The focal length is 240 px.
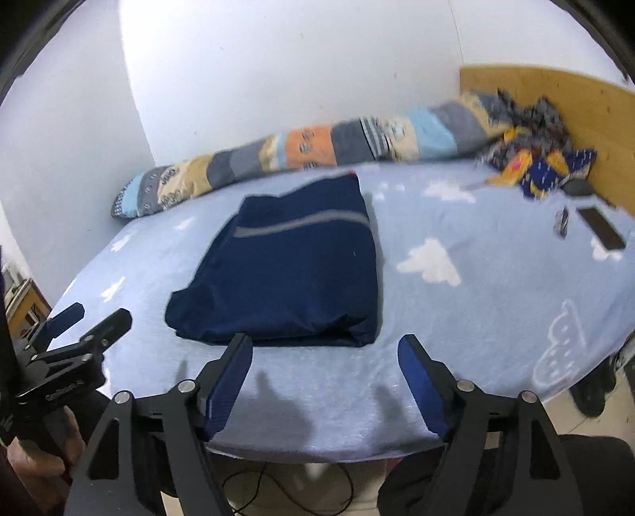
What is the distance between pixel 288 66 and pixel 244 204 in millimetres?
1042

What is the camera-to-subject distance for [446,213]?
0.408 m

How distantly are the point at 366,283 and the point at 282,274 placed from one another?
0.101 meters

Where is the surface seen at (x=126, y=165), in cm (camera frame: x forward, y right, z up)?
(91.1, -107.7, 58.9)

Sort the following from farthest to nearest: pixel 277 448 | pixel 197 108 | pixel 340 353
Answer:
pixel 197 108
pixel 340 353
pixel 277 448

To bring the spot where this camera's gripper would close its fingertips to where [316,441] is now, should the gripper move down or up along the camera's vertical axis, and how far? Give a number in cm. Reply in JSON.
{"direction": "down", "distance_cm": 11.5}

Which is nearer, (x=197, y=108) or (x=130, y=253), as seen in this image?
(x=130, y=253)

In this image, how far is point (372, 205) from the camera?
18.92 inches

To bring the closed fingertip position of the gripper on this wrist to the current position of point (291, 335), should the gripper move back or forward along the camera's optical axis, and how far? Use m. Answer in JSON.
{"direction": "forward", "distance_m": 0.116}

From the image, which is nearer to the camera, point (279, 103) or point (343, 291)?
point (343, 291)

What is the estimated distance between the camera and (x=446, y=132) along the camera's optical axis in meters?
0.612

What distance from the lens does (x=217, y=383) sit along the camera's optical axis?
0.243 feet

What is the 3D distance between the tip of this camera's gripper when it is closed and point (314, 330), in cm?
10.8

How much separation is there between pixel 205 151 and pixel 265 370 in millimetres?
1384

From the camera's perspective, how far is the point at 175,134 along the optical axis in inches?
42.49

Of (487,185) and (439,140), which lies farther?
(439,140)

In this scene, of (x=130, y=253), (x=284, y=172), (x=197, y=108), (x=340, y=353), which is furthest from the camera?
(x=197, y=108)

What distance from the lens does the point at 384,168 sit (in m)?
0.658

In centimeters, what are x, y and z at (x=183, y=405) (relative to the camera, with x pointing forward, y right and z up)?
(6.2, -4.6, -4.3)

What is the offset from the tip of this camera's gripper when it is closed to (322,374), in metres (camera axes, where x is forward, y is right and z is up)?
(0.104, -0.001, -0.066)

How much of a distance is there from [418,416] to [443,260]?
0.216 meters

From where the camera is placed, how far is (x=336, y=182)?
441mm

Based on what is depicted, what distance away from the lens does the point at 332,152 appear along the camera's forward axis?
719 millimetres

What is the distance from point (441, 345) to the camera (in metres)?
0.225

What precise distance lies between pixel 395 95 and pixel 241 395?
1419 mm

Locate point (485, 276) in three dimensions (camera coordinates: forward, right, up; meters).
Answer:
(0.276, 0.219, -0.004)

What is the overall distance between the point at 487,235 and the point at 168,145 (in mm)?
1609
